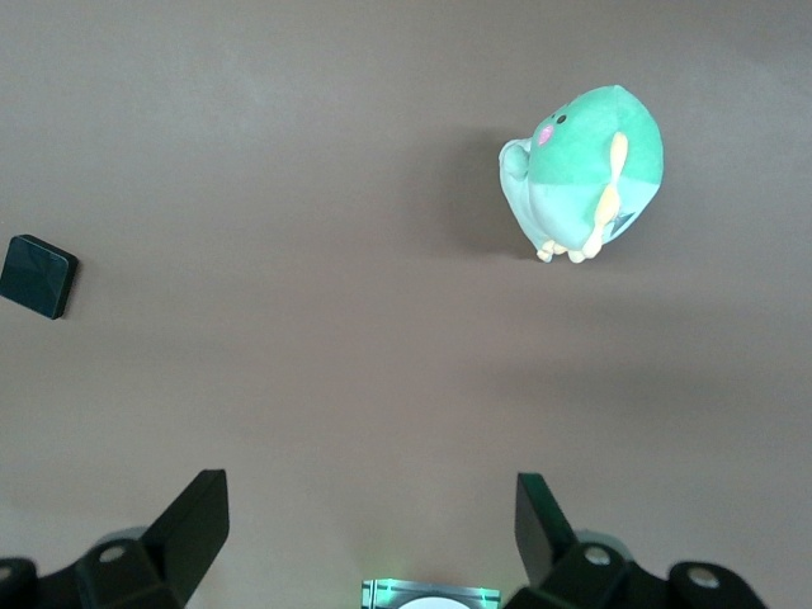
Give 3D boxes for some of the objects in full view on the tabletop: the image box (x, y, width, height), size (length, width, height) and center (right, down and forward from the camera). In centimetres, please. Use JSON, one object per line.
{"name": "green plush toy", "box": [500, 85, 164, 178], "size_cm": [11.6, 11.1, 18.3], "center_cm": [14.9, -11.7, 45.1]}

